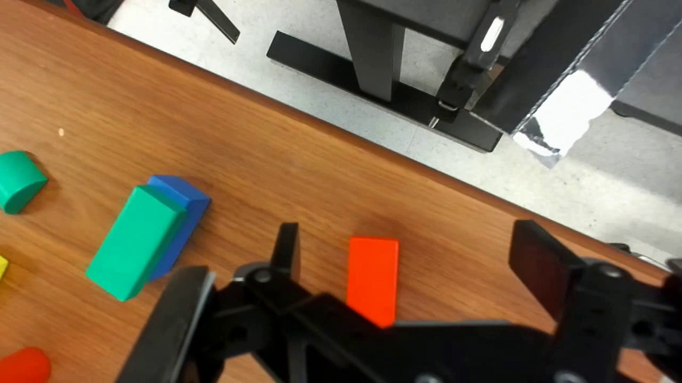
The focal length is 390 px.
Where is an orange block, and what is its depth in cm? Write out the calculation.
Position in the image: (373, 257)
Endpoints: (348, 280), (396, 283)
Size in pixels = √((396 − 348)² + (283 − 280)²) = 48 px
True size ≈ 2.9 cm
Depth = focal length × true size ÷ size in pixels = 390 × 2.9 ÷ 48 = 23.6 cm
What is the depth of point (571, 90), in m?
0.25
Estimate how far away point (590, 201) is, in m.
1.00
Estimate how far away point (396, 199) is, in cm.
24.9
